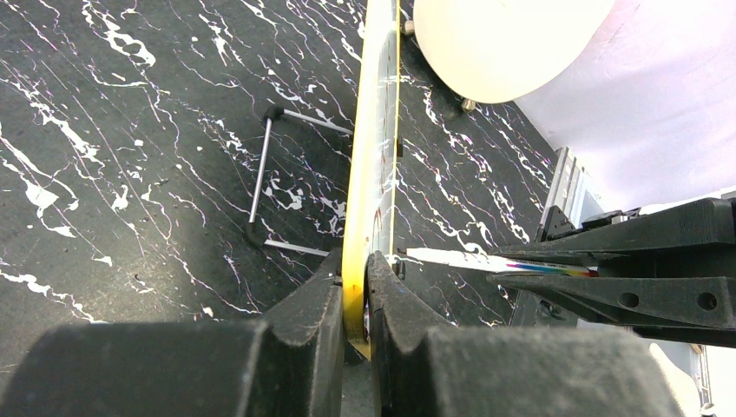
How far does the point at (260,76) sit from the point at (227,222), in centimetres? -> The distance is about 17.6 centimetres.
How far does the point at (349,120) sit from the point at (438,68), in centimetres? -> The distance is about 20.4 centimetres.
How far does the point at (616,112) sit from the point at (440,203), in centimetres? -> The distance is about 45.2 centimetres.
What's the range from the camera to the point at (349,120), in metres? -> Estimated at 0.462 metres.
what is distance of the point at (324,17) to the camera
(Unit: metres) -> Maybe 0.500 metres.
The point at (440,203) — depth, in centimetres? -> Close to 50.3 centimetres.
